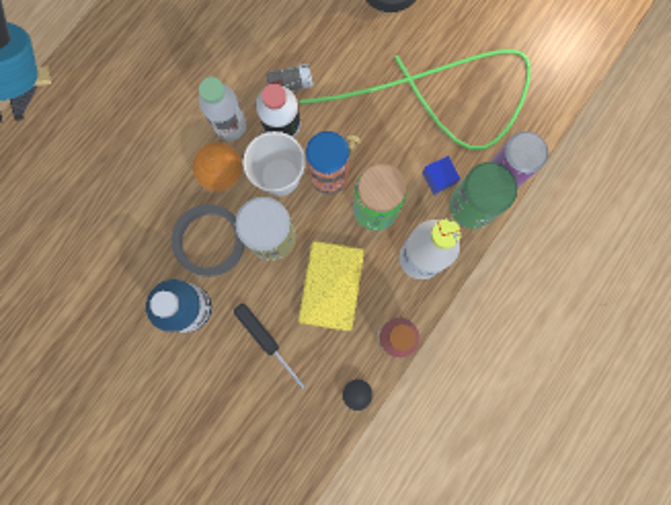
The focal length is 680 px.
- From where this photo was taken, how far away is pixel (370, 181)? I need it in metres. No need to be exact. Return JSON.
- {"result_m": 0.80}
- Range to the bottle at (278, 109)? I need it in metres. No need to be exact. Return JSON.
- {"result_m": 0.85}
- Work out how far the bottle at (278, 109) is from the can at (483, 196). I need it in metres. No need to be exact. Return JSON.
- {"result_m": 0.28}
